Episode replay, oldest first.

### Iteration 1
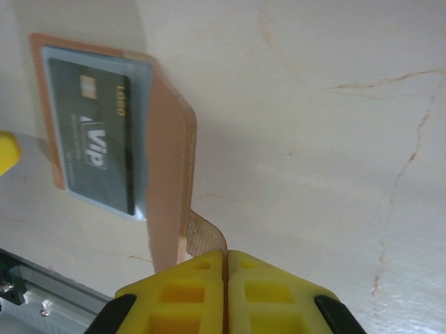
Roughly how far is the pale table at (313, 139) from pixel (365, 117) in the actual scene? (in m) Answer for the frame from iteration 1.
0.023 meters.
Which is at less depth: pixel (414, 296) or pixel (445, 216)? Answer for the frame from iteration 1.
Pixel (445, 216).

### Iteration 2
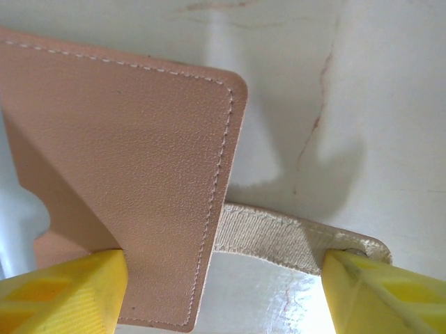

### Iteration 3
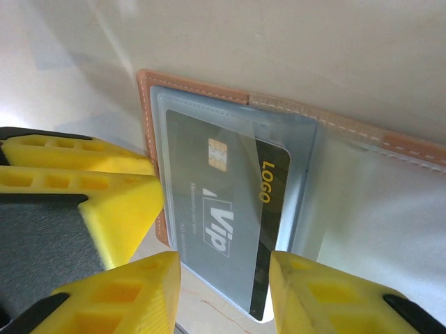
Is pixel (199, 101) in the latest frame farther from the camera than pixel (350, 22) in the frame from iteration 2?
Yes.
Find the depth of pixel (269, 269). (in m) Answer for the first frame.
0.076 meters.

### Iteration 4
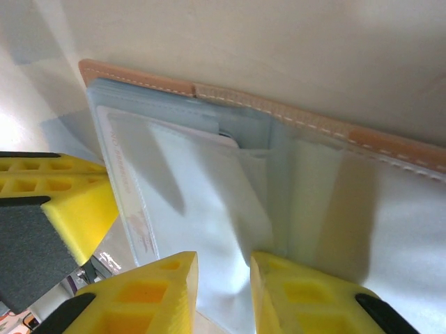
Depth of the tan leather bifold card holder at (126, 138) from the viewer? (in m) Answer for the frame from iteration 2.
0.071 meters.

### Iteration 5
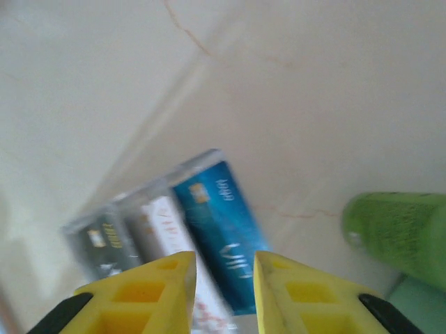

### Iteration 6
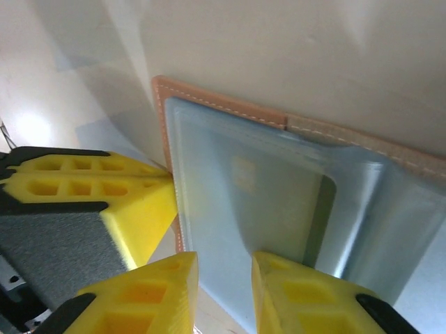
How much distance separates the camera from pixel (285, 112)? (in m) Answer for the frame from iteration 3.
0.084 meters.
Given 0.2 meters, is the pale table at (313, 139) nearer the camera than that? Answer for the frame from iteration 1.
Yes.
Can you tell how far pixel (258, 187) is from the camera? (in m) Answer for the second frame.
0.086 meters.
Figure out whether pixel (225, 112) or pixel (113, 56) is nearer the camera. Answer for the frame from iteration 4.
Pixel (225, 112).
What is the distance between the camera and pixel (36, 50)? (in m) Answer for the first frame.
0.162 meters.
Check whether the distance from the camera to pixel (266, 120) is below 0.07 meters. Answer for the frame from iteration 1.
No.
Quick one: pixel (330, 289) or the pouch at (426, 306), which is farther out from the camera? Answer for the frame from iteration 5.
The pouch at (426, 306).
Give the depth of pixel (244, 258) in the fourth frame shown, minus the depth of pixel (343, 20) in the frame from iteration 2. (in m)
0.028 meters.
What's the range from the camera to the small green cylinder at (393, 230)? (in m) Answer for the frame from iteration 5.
0.151 meters.
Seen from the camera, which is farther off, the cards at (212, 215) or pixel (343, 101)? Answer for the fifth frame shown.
Pixel (343, 101).
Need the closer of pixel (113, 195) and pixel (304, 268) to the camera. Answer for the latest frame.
Pixel (304, 268).
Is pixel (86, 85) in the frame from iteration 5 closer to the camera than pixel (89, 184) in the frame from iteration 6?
No.
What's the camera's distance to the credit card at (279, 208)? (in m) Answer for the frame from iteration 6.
0.077 meters.
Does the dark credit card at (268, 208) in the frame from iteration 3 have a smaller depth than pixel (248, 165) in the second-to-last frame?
Yes.
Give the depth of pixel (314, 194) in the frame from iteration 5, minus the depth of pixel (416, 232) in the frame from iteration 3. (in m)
0.138 meters.
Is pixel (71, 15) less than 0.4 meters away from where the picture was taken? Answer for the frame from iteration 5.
Yes.
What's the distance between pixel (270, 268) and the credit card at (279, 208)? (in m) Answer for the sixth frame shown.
0.017 meters.
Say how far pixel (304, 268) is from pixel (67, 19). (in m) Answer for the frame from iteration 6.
0.156 meters.
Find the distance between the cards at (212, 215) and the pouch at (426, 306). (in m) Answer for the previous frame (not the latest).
0.146 meters.
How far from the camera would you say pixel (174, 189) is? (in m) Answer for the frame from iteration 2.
0.078 meters.
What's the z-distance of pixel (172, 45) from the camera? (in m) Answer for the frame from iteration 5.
0.209 meters.
